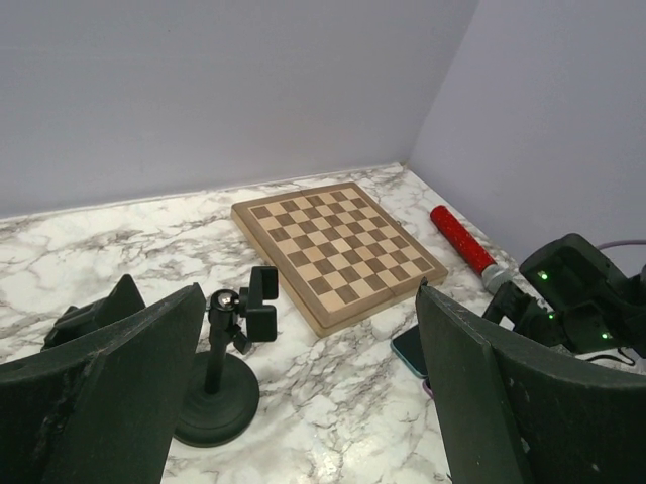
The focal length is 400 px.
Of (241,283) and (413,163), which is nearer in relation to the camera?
(241,283)

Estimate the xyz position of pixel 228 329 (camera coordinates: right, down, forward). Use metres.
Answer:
(-0.088, 0.074, 0.356)

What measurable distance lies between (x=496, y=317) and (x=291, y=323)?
279 millimetres

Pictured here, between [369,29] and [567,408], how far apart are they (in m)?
0.783

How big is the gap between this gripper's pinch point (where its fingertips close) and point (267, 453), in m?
0.355

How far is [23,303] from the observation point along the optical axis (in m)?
0.484

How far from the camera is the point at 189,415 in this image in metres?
0.423

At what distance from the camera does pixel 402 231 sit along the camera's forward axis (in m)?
0.768

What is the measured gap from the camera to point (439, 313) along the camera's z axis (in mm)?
121

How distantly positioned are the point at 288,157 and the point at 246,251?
0.850ft

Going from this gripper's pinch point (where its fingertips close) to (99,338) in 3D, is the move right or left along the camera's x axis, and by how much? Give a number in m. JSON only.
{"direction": "left", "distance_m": 0.048}

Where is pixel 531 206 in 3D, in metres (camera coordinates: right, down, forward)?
(0.433, -0.085, 0.826)

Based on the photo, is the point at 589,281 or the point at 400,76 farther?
the point at 400,76

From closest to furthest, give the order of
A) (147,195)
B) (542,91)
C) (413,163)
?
(147,195) → (542,91) → (413,163)

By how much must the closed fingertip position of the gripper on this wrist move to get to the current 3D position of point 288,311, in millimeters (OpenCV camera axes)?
(-49, 76, 435)

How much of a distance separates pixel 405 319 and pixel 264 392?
0.852ft

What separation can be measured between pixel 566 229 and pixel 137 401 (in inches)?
34.17

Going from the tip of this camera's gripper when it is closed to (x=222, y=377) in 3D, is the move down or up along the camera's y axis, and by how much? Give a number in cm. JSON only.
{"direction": "down", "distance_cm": 13.5}

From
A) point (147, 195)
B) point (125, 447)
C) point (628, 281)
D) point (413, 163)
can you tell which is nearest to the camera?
point (125, 447)

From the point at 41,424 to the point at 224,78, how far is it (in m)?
0.644

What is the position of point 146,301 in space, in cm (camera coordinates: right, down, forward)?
(-24.2, 7.5, 53.2)

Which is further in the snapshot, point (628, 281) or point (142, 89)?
point (142, 89)

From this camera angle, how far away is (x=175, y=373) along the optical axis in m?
0.124

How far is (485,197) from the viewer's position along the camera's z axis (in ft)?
2.981

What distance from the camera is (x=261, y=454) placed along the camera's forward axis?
16.91 inches

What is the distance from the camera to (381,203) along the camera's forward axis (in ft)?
2.859

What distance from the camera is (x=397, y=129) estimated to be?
95.4cm
